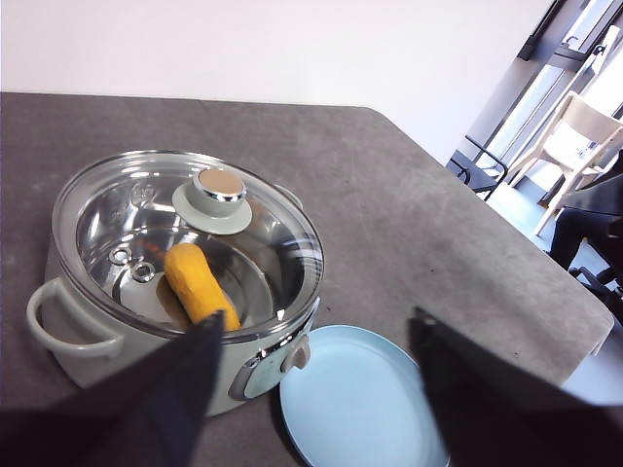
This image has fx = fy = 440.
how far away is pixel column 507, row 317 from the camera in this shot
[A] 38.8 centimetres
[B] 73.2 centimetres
B
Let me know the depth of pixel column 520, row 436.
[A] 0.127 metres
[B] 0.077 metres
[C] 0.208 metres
B
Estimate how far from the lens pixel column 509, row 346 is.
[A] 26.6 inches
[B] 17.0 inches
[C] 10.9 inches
A
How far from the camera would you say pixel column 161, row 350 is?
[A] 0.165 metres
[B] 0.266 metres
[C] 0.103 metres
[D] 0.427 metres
C
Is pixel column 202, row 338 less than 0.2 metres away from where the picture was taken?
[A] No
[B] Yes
B
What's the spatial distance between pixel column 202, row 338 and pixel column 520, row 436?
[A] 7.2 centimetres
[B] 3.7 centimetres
A
